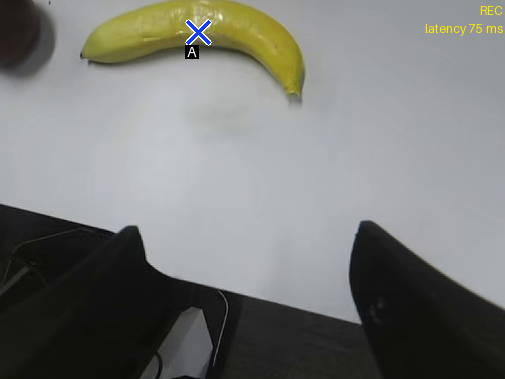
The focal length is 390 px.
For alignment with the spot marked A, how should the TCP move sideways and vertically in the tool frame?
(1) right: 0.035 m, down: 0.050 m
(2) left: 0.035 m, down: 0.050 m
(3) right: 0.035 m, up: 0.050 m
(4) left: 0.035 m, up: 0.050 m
4
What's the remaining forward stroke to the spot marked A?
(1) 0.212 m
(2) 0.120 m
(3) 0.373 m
1
